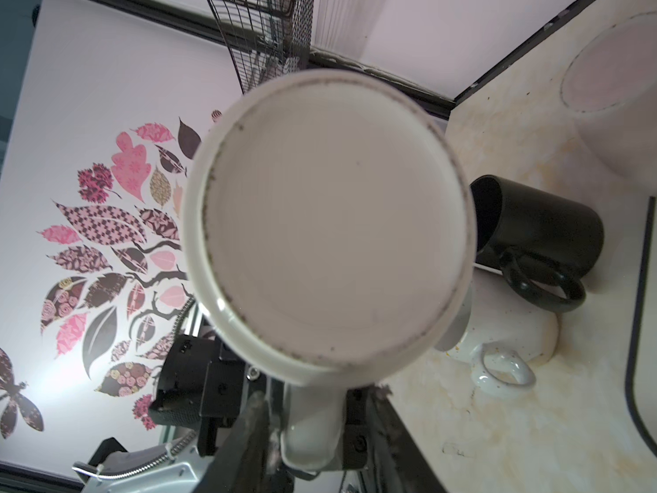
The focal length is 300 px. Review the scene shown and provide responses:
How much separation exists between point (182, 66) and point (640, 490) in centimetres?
87.0

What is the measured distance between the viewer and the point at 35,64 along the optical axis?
610mm

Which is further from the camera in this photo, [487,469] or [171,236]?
[171,236]

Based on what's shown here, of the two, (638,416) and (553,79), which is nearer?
(638,416)

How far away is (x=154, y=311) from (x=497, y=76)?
2.743 ft

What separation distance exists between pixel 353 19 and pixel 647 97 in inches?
20.34

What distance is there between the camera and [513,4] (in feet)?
1.380

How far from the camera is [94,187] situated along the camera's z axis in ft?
2.112

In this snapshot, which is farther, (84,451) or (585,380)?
(84,451)

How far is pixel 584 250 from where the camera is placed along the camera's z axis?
268 mm

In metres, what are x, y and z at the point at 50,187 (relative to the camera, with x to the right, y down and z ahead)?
(-0.625, -0.123, 0.633)

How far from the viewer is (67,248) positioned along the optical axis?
64.6 cm

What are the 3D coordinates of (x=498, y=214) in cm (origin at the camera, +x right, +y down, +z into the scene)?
(18.1, -3.3, 32.5)

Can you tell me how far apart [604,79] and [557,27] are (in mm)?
339

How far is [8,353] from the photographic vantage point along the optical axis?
0.648m

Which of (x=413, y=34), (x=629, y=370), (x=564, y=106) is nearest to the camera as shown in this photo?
(x=564, y=106)

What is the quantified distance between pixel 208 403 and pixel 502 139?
484 mm

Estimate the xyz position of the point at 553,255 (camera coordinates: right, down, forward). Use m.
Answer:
(0.196, 0.007, 0.269)

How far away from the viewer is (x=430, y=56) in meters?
0.571

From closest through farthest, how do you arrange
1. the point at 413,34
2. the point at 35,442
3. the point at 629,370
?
the point at 629,370 → the point at 413,34 → the point at 35,442

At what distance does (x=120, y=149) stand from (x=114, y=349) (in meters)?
0.431

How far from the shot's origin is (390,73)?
658 mm

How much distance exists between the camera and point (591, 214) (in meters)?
0.276
